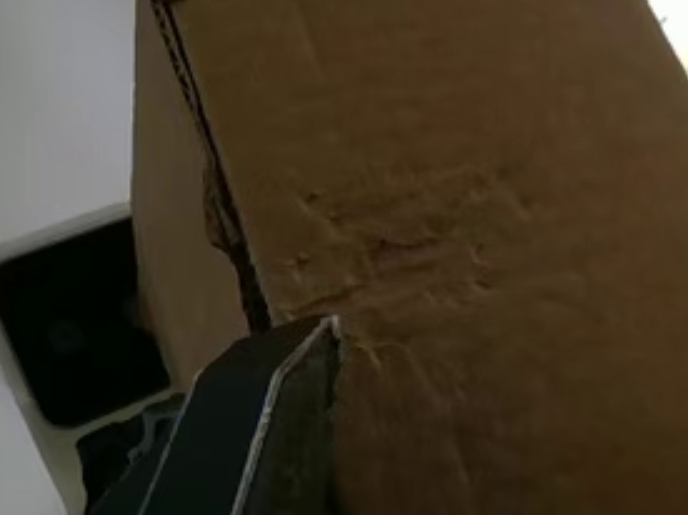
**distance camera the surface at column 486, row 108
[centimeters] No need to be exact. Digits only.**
12

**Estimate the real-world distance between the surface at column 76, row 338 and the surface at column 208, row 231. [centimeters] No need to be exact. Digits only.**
12

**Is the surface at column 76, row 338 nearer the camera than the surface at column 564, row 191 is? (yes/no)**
No.

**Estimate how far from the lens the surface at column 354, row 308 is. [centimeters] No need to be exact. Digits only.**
11

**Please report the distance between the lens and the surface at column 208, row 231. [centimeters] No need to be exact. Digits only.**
13

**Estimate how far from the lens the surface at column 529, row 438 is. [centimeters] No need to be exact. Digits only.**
11

